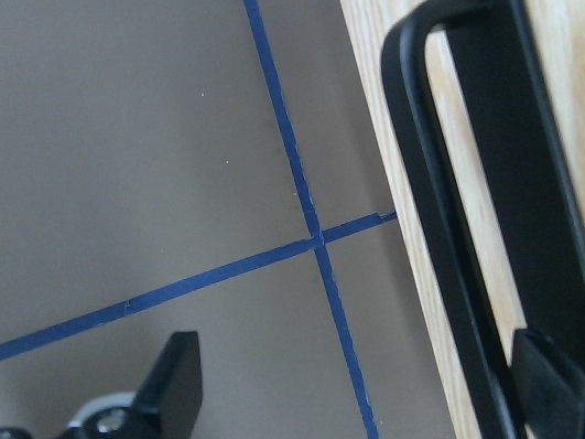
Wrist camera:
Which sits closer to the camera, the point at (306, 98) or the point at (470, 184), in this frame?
the point at (470, 184)
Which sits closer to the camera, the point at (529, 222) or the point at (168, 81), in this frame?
the point at (529, 222)
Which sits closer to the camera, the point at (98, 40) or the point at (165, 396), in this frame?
the point at (165, 396)
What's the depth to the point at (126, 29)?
34.5cm
